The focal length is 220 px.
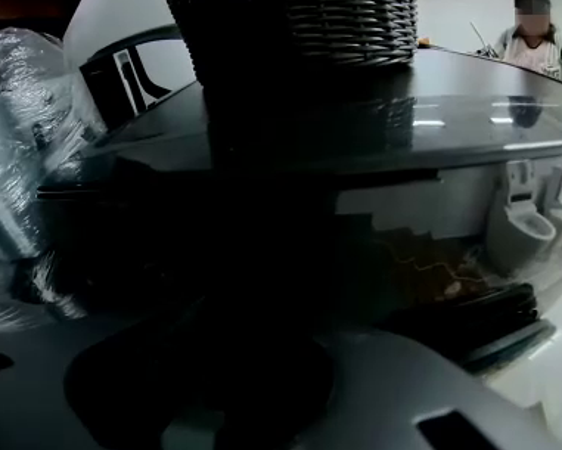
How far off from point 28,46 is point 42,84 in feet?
0.32

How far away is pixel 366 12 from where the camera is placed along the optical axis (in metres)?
0.15

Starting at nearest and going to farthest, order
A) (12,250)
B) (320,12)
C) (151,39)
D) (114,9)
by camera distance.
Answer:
(320,12), (12,250), (151,39), (114,9)

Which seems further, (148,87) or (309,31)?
(148,87)

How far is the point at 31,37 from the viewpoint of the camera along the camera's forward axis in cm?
15.9

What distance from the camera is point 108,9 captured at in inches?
26.76

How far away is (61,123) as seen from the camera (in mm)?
277

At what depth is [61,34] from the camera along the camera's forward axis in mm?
672

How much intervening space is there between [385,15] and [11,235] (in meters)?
0.64

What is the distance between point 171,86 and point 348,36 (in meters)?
0.86

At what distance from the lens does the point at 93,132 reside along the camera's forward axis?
39.0cm

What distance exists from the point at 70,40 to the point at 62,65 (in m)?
1.35

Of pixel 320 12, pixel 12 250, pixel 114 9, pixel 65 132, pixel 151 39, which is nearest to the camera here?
pixel 320 12

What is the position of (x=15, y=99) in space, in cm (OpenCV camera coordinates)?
(-44.3, -20.4, 16.2)

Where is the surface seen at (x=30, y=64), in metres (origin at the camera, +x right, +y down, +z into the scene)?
(-0.464, -0.303, 0.174)

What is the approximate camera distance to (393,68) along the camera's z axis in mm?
193

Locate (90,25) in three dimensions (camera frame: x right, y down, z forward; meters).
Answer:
(-1.140, -1.283, 0.712)

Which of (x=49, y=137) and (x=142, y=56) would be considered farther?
(x=142, y=56)

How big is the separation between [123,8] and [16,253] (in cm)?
150.8

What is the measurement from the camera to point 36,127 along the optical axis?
0.22 meters

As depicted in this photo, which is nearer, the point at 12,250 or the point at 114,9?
the point at 12,250

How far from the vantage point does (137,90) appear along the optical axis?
69.7 centimetres
